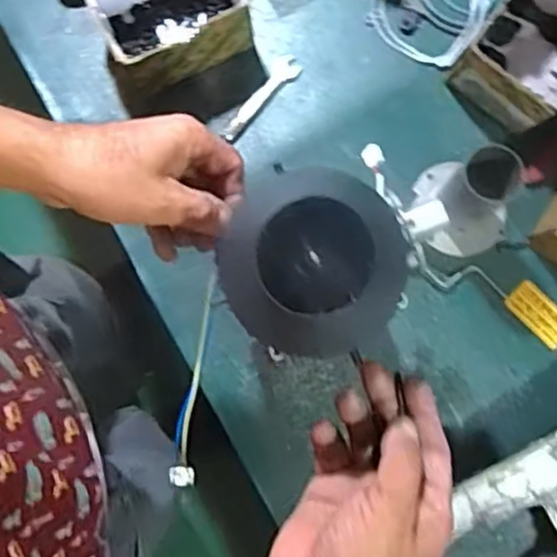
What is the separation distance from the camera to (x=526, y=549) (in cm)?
69.3

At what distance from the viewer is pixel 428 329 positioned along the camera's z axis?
0.720m

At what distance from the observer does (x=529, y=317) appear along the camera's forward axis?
27.91 inches

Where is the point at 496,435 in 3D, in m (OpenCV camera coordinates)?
(0.211, 0.146, 0.706)

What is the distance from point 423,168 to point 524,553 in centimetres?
37.2

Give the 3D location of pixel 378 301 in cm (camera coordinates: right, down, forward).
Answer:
(5.6, 1.0, 39.6)

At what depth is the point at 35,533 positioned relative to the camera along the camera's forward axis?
0.371 metres

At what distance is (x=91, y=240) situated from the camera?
1418mm

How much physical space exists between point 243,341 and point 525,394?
280 millimetres

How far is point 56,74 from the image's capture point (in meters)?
0.762

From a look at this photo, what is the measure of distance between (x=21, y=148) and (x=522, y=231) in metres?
0.513

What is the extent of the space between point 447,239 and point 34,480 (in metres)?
0.458

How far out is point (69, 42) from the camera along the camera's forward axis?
30.09 inches

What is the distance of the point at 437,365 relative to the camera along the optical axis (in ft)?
2.356

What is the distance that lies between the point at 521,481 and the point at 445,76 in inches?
15.77

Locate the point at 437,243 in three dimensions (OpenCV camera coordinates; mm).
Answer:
(159, -37, 701)

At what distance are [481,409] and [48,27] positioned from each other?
610mm

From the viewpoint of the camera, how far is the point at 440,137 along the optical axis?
71.9cm
